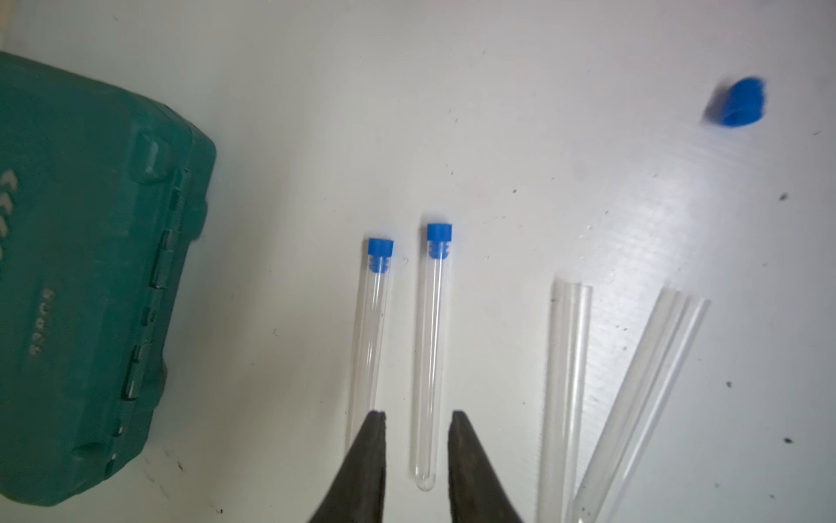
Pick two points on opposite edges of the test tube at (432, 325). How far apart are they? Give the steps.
True size ≈ 16.4 cm
Edges: (421, 489), (439, 223)
Size in the image = sqrt((439 - 421)^2 + (489 - 223)^2) = 267 px
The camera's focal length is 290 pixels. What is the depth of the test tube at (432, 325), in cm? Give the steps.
Depth = focal length * true size / size in the image = 290 * 16.4 / 267 = 17.8 cm
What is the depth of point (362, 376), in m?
0.197
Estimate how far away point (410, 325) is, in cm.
19.2
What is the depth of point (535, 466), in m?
0.182
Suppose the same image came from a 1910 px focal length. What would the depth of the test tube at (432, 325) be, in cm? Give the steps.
Depth = focal length * true size / size in the image = 1910 * 16.4 / 267 = 117.3 cm
